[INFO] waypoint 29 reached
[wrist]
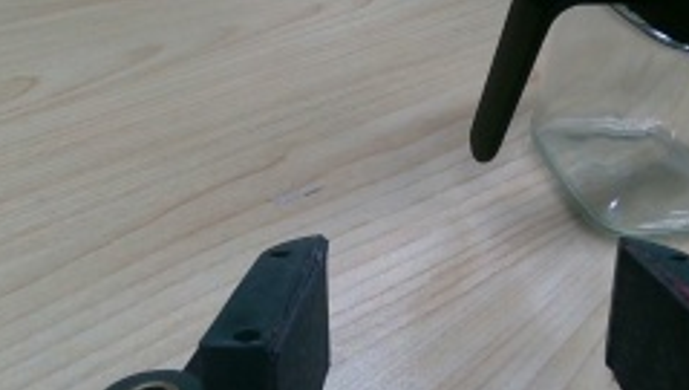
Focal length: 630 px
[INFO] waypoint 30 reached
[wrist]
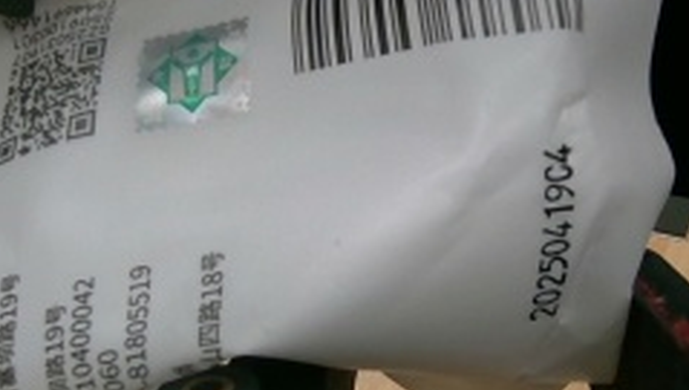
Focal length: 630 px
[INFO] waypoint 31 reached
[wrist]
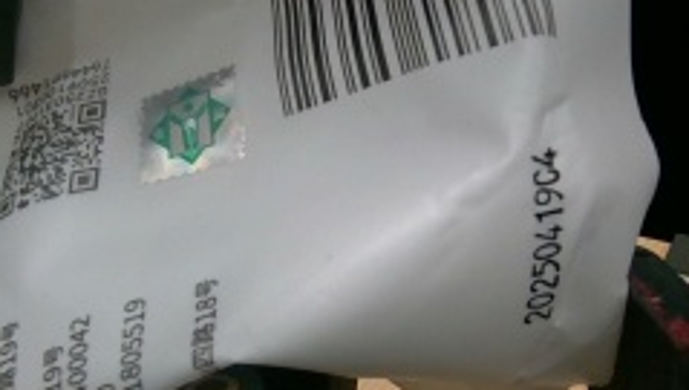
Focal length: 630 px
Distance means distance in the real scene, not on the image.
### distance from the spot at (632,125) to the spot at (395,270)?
3 cm

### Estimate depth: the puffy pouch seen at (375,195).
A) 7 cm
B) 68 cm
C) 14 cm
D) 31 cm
A) 7 cm

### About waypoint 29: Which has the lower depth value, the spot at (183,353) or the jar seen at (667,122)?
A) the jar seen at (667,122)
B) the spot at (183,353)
B) the spot at (183,353)

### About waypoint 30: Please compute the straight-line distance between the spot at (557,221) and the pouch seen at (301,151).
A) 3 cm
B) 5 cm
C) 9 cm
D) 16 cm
A) 3 cm

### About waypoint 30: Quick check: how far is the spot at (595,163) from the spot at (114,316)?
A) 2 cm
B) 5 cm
B) 5 cm

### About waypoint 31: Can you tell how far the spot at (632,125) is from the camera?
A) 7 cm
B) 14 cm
A) 7 cm

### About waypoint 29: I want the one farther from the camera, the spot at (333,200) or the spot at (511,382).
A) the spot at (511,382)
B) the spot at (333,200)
B) the spot at (333,200)

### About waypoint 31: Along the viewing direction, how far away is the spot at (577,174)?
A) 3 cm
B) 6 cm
B) 6 cm

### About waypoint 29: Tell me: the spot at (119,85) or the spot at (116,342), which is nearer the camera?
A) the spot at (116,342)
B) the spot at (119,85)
A) the spot at (116,342)

